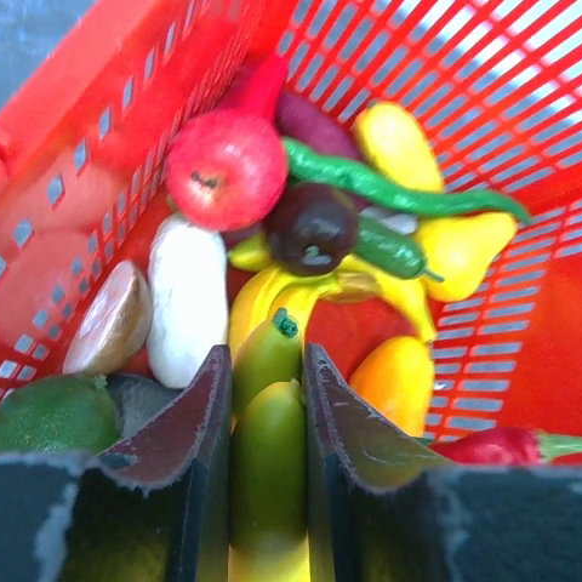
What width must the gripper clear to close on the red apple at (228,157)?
I'd say 73 millimetres.
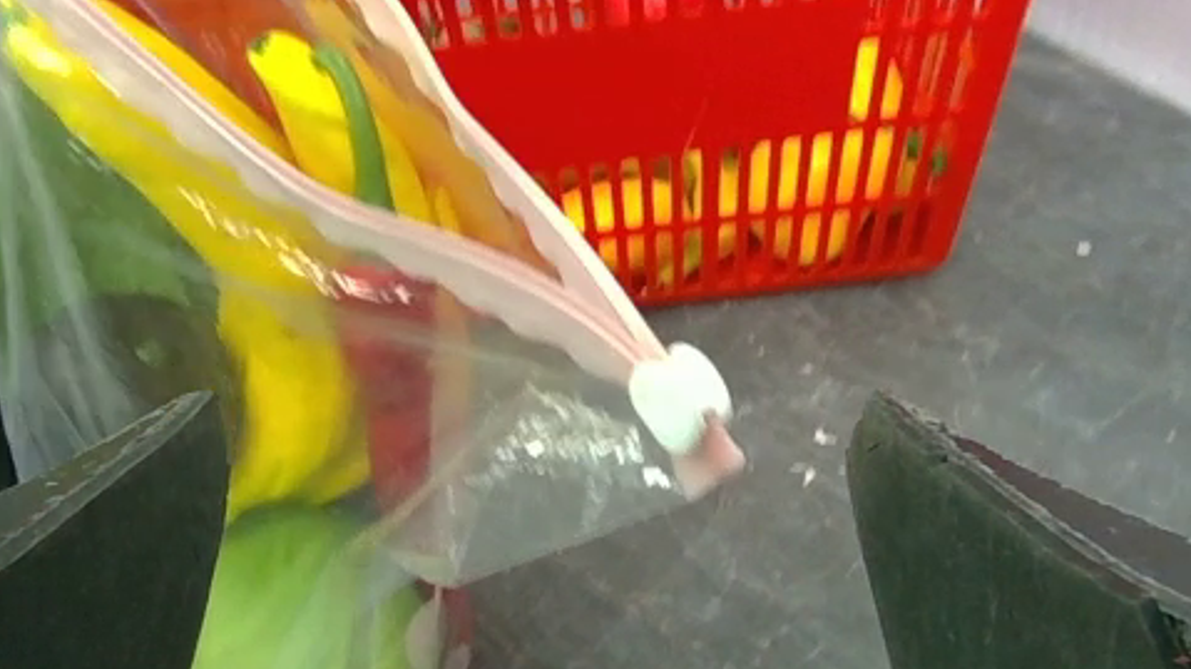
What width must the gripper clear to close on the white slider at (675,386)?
I'd say 15 millimetres.
